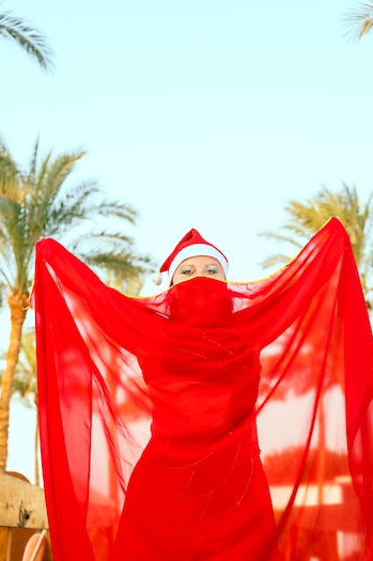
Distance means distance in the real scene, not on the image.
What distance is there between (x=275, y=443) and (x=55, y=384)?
0.89 m

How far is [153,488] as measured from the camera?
11.0 feet

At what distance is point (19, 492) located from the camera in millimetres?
4187

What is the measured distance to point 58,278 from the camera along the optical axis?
3781 mm

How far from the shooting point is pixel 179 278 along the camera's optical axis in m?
3.85

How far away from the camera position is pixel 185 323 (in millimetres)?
3603

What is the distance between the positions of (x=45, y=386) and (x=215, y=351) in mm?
682

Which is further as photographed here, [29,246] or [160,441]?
[29,246]

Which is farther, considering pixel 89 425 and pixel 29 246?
pixel 29 246

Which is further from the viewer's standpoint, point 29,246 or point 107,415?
point 29,246

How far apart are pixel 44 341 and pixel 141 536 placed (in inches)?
34.0

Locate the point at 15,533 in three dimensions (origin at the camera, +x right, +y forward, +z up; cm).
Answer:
(-295, 1579, -437)

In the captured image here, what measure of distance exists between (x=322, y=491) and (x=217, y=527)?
413mm

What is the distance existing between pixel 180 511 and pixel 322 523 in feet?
1.70

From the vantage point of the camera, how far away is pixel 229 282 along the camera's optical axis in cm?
367

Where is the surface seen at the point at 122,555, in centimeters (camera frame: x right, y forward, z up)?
(-23, 332, -100)

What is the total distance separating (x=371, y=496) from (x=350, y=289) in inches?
32.5

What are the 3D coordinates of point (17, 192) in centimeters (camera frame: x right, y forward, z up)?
(-256, 1391, 133)

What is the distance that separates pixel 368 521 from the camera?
329 centimetres

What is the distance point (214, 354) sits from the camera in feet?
11.4

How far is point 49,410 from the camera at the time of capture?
3528 millimetres
